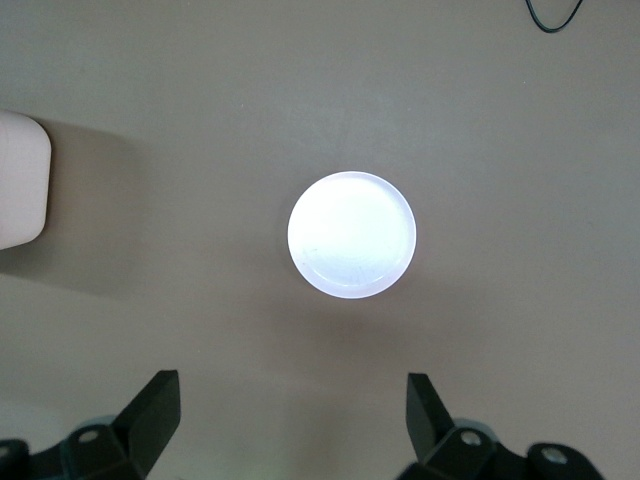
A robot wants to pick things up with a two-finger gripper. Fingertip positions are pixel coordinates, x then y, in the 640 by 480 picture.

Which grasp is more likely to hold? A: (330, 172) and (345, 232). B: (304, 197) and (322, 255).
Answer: A

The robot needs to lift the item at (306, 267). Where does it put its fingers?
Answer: [[331, 172], [348, 231]]

